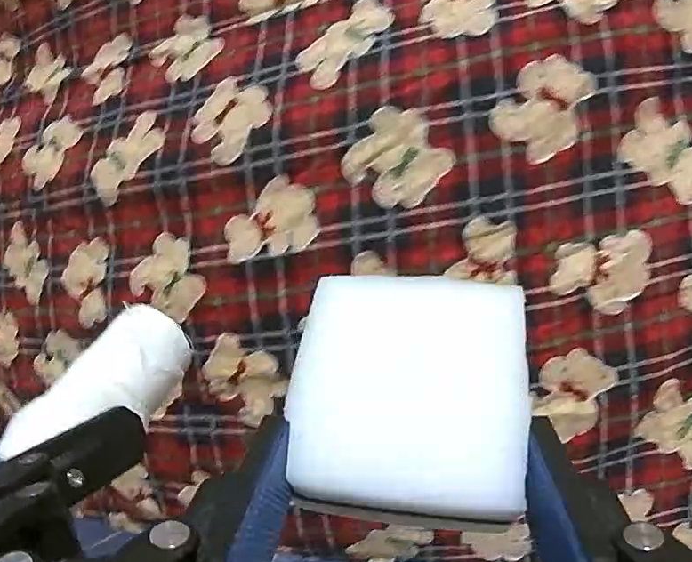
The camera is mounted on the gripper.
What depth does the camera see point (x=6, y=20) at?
Roughly 50.9 cm.
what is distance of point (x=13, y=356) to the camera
Roughly 49.7 cm.
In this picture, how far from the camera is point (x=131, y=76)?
Roughly 46.2 cm.
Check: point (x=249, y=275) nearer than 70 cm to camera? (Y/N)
Y.
